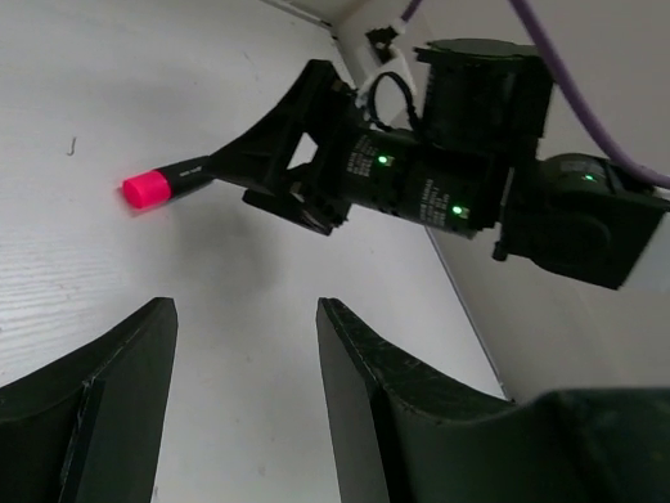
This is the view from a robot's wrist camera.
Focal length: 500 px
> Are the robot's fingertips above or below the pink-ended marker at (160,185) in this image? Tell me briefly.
In the image, the robot's fingertips are below the pink-ended marker at (160,185).
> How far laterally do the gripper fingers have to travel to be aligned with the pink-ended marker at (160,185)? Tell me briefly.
Maybe 0.076 meters to the left.
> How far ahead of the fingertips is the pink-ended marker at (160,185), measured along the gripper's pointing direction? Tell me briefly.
Approx. 0.208 meters.
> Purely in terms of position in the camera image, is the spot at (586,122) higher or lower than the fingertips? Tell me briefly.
In the camera image, the spot at (586,122) appears higher than the fingertips.
